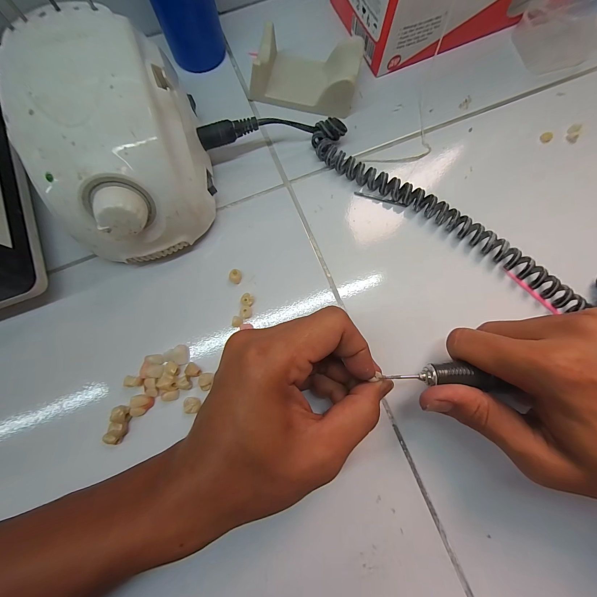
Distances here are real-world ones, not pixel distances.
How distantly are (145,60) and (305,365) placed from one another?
21.0 cm

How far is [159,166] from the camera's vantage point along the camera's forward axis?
6.61 inches

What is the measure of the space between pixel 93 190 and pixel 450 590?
34.0 cm

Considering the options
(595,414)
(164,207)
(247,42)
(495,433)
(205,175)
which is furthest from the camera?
(247,42)

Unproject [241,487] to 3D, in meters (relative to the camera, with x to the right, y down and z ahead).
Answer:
(-0.027, 0.090, 0.129)

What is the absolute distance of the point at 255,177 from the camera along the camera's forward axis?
235 millimetres

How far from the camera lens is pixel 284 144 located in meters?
0.239

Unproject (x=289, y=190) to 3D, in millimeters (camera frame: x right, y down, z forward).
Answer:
(-8, -93, 233)

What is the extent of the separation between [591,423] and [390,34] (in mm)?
290

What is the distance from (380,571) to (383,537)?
0.064 feet

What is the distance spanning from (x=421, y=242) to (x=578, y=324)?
11.3cm

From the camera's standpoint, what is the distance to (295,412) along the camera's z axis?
0.469ft

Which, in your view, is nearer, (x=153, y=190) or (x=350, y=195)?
(x=153, y=190)

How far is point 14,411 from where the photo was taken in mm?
355

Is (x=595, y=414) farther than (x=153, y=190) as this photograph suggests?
No

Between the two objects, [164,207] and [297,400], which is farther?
[164,207]

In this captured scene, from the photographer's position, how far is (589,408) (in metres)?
0.128

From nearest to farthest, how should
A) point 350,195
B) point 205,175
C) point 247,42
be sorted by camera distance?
point 205,175
point 350,195
point 247,42

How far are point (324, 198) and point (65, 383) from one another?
508mm

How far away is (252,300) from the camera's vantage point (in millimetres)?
213

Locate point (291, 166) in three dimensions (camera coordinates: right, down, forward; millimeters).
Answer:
(-6, -115, 236)

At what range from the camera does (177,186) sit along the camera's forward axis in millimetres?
178

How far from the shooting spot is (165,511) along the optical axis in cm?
13.5
